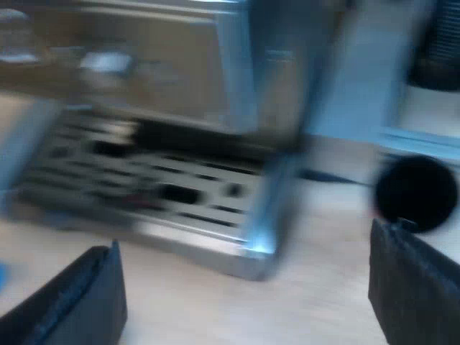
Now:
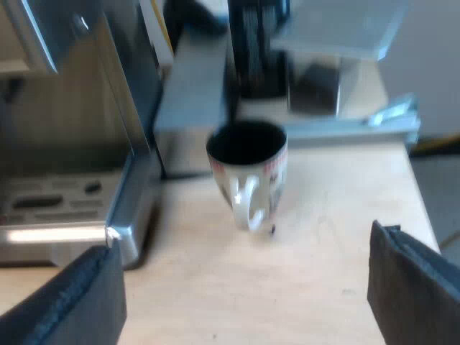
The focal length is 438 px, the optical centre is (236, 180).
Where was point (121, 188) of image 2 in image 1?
[264, 200]
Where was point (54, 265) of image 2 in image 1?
[188, 254]
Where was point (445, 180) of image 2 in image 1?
out of view
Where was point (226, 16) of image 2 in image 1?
out of view
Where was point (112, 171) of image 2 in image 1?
[255, 174]
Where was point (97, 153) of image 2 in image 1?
[241, 145]
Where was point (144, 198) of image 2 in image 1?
[285, 215]
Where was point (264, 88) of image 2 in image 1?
[435, 79]
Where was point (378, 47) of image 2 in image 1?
out of view
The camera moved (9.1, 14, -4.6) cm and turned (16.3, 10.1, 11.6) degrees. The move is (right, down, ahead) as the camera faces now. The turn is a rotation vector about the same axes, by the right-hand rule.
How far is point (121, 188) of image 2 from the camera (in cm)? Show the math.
In image 1: (264, 200)
Lens distortion: small
Without the rotation = (264, 200) rotated by (-16.3, -10.1, -11.6) degrees = (203, 331)
Shift in y = 331 - 188 = 143 px
Pixels from centre = 331 - 180 = 151 px
Depth = (focal length * move down - pixels from centre * move ahead) / shift = (438 * 14 - 151 * (-4.6)) / 143 = (6132 - (-694.6)) / 143 = 6826.6 / 143 = 47.7 cm
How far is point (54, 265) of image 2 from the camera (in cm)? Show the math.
In image 1: (188, 254)
Lens distortion: small
Without the rotation = (188, 254) rotated by (-16.3, -10.1, -11.6) degrees = (131, 416)
Shift in y = 416 - 265 = 151 px
Pixels from centre = 416 - 180 = 236 px
Depth = (focal length * move down - pixels from centre * move ahead) / shift = (438 * 14 - 236 * (-4.6)) / 151 = (6132 - (-1085.6)) / 151 = 7217.6 / 151 = 47.8 cm
